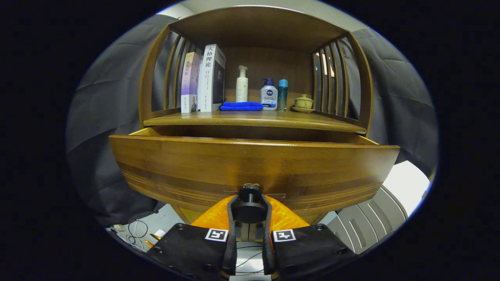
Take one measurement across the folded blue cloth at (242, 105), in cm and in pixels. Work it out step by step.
Actual size ≈ 13.4 cm
Edge pixels: (221, 105), (263, 105)
Apparent size = 263 - 221 = 42 px
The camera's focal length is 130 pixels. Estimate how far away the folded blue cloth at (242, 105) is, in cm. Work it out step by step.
Distance = focal length * actual size / apparent size = 130 * 13.4 / 42 = 41.5 cm
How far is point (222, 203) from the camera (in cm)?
10.9
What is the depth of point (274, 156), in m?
0.119
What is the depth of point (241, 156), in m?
0.120
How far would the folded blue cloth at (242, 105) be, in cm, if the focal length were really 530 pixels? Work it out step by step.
Distance = focal length * actual size / apparent size = 530 * 13.4 / 42 = 169.1 cm
